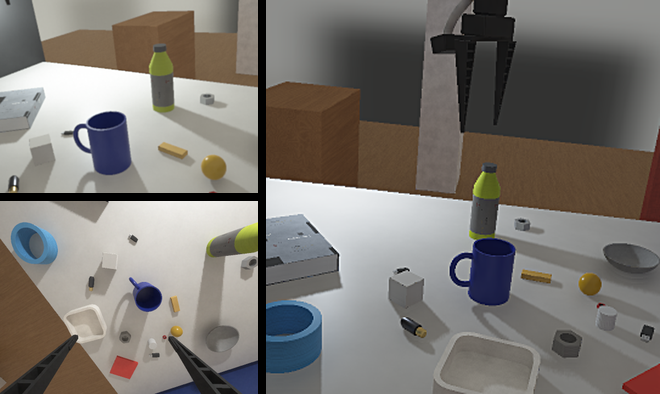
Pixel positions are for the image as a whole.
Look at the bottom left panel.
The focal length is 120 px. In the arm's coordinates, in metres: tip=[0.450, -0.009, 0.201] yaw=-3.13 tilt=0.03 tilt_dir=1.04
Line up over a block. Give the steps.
Block: at (109, 261)
Going straight down, the gripper lands at: (124, 287)
Offset right in the picture ~ -0.044 m
Offset up in the picture ~ 0.080 m
Picture right, in the arm's axes = (cos(yaw), sin(yaw)) = (cos(-3.13), sin(-3.13)) = (-1.000, -0.012)
Picture up, in the arm's axes = (-sin(yaw), cos(yaw)) = (0.012, -1.000)
Move = offset right * picture right + offset up * picture up = -0.044 * (-1.000, -0.012) + 0.080 * (0.012, -1.000) = (0.045, -0.079) m
Target = tip + move = (0.450, -0.009) + (0.045, -0.079) = (0.495, -0.088) m
Distance to move = sqrt(0.045**2 + (-0.079)**2) = 0.091 m
Lined up before moving (within 0.02 m)? 0.091 >= 0.02, so no
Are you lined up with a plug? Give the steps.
Plug: at (91, 283)
Going straight down, the gripper lands at: (124, 287)
Offset right in the picture ~ -0.106 m
Offset up in the picture ~ 0.015 m
Picture right, in the arm's axes = (cos(yaw), sin(yaw)) = (cos(-3.13), sin(-3.13)) = (-1.000, -0.012)
Picture up, in the arm's axes = (-sin(yaw), cos(yaw)) = (0.012, -1.000)
Move = offset right * picture right + offset up * picture up = -0.106 * (-1.000, -0.012) + 0.015 * (0.012, -1.000) = (0.106, -0.014) m
Target = tip + move = (0.450, -0.009) + (0.106, -0.014) = (0.556, -0.023) m
Distance to move = sqrt(0.106**2 + (-0.014)**2) = 0.107 m
Lined up (within 0.02 m)? 0.107 >= 0.02, so no
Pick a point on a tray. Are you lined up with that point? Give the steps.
Tray: at (86, 323)
Going straight down, the gripper lands at: (124, 287)
Offset right in the picture ~ -0.140 m
Offset up in the picture ~ -0.133 m
Picture right, in the arm's axes = (cos(yaw), sin(yaw)) = (cos(-3.13), sin(-3.13)) = (-1.000, -0.012)
Picture up, in the arm's axes = (-sin(yaw), cos(yaw)) = (0.012, -1.000)
Move = offset right * picture right + offset up * picture up = -0.140 * (-1.000, -0.012) + (-0.133) * (0.012, -1.000) = (0.138, 0.135) m
Target = tip + move = (0.450, -0.009) + (0.138, 0.135) = (0.588, 0.126) m
Distance to move = sqrt(0.138**2 + 0.135**2) = 0.193 m
Lined up (within 0.02 m)? 0.193 >= 0.02, so no
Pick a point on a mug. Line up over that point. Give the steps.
Mug: at (146, 296)
Going straight down, the gripper lands at: (124, 287)
Offset right in the picture ~ 0.073 m
Offset up in the picture ~ -0.026 m
Picture right, in the arm's axes = (cos(yaw), sin(yaw)) = (cos(-3.13), sin(-3.13)) = (-1.000, -0.012)
Picture up, in the arm's axes = (-sin(yaw), cos(yaw)) = (0.012, -1.000)
Move = offset right * picture right + offset up * picture up = 0.073 * (-1.000, -0.012) + (-0.026) * (0.012, -1.000) = (-0.073, 0.025) m
Target = tip + move = (0.450, -0.009) + (-0.073, 0.025) = (0.377, 0.016) m
Distance to move = sqrt((-0.073)**2 + 0.025**2) = 0.077 m
Lined up before moving (within 0.02 m)? 0.077 >= 0.02, so no
